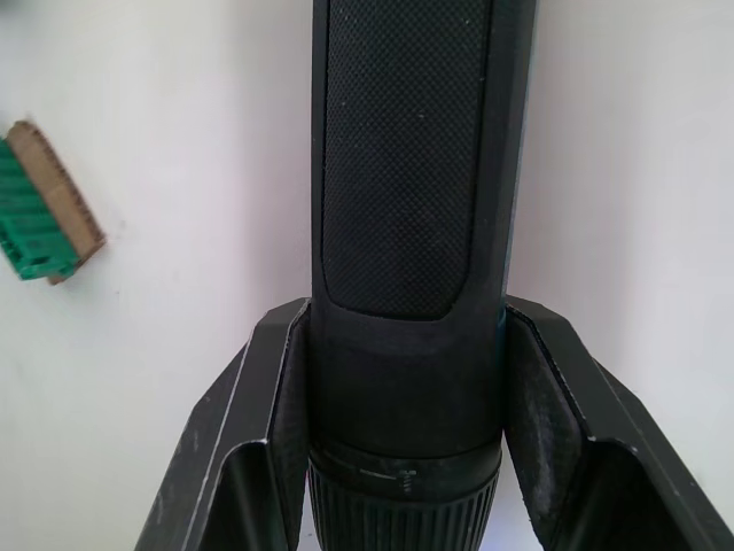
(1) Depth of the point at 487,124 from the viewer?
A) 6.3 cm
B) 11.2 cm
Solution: A)
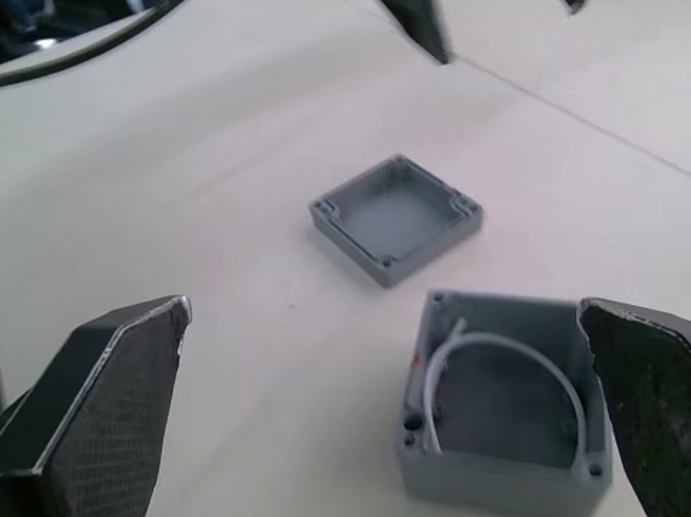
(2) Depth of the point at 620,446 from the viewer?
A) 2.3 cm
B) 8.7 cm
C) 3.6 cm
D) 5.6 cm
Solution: B)
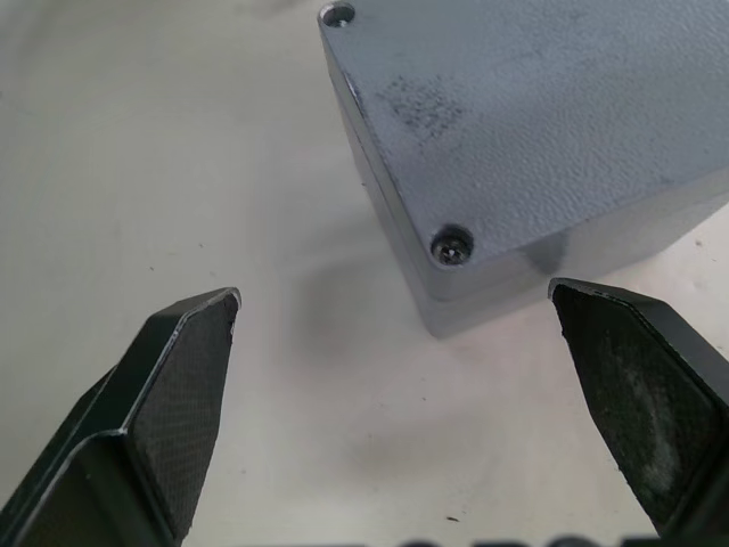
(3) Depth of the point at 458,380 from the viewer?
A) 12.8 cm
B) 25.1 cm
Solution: A)
